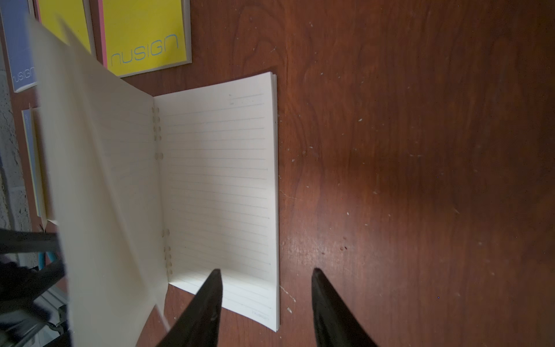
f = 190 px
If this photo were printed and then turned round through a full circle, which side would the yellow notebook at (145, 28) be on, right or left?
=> left
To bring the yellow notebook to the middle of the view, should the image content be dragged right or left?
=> right
